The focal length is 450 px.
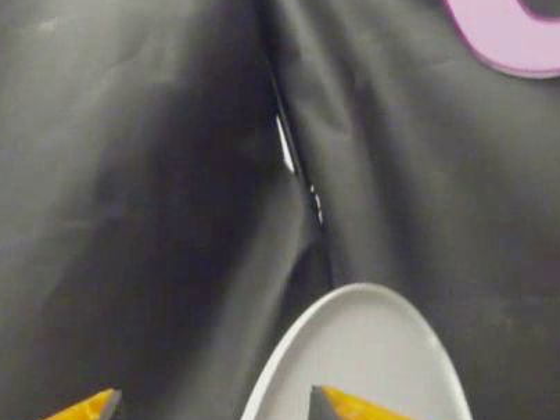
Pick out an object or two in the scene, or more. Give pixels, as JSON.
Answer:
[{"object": "white toilet lid", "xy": [356, 350]}]

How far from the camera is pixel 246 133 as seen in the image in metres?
0.605

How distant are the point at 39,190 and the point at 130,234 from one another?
110mm

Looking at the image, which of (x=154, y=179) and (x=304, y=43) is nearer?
(x=154, y=179)

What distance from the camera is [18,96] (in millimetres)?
391

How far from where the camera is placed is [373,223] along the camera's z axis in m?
0.600

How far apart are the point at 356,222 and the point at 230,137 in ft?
0.705

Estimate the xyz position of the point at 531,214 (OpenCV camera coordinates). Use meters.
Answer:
(0.304, 0.009, 0.475)

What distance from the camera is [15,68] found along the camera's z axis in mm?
396

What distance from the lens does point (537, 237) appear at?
47.1 centimetres

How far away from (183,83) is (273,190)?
20.7 cm

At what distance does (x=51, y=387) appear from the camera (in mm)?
328

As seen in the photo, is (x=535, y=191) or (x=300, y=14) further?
(x=300, y=14)

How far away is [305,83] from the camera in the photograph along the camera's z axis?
0.654 m

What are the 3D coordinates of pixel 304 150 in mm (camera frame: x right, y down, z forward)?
(37, -99, 650)

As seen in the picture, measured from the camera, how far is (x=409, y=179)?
57.7 centimetres

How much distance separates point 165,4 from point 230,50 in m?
0.123
